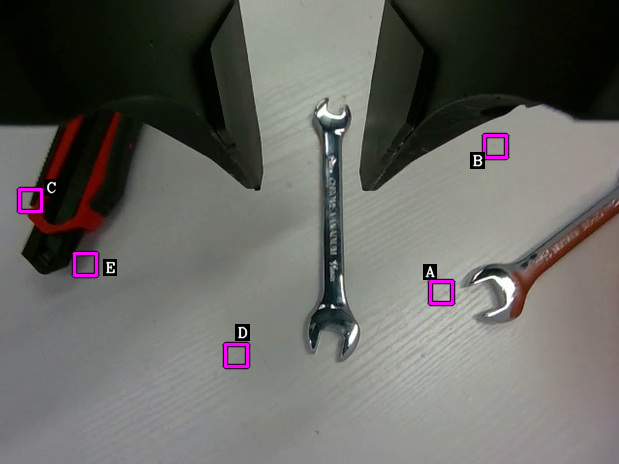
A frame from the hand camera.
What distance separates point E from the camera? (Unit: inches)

6.7 in

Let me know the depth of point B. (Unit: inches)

8.5 in

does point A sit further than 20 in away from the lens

no

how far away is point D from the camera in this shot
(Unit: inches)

6.6 in

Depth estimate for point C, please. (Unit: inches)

6.4 in

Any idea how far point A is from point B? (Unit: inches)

3.7 in

